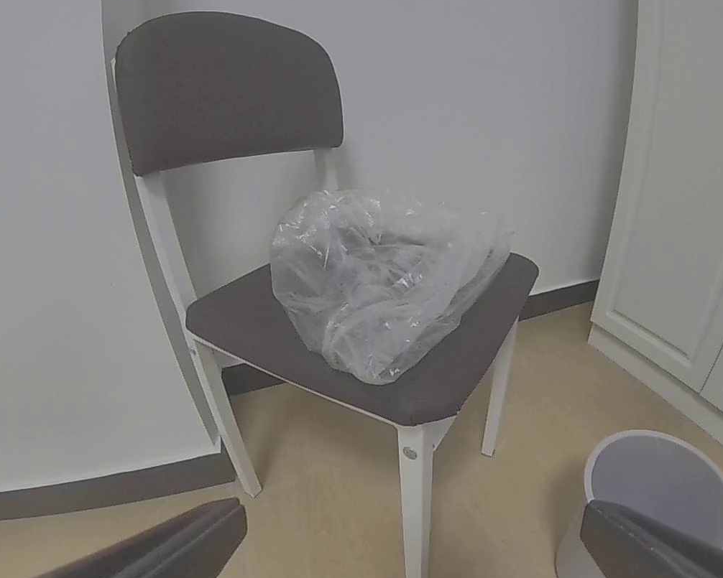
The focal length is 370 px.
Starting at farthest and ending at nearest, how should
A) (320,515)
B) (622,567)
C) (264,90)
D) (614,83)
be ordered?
(614,83) → (320,515) → (264,90) → (622,567)

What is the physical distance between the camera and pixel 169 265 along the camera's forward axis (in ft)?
1.497

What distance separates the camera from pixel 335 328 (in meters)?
0.291

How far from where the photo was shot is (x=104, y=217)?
466 millimetres

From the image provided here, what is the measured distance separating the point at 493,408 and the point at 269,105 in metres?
0.645

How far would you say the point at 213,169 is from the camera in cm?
73.8

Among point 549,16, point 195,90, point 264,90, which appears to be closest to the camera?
point 195,90

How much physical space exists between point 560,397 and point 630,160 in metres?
0.641

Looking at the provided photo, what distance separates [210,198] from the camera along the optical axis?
758 millimetres

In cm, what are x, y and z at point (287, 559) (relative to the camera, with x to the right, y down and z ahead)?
(-14.1, 46.3, 54.4)

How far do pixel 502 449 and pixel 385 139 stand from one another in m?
0.740

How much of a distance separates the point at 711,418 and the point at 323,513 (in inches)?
36.66

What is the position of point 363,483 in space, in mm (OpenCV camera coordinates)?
(-3, 388, 684)

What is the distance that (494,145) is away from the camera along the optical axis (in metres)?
0.899

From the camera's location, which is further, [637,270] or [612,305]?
[612,305]

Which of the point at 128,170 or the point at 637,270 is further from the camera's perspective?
the point at 637,270

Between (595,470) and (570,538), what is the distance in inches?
5.08

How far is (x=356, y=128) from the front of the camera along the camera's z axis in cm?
79.3

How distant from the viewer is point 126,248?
0.491 meters

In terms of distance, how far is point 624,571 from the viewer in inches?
2.19

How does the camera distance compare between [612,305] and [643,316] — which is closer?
[643,316]

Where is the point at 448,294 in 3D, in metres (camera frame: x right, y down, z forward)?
(0.082, 0.005, 0.347)

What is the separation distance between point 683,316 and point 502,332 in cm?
69.7
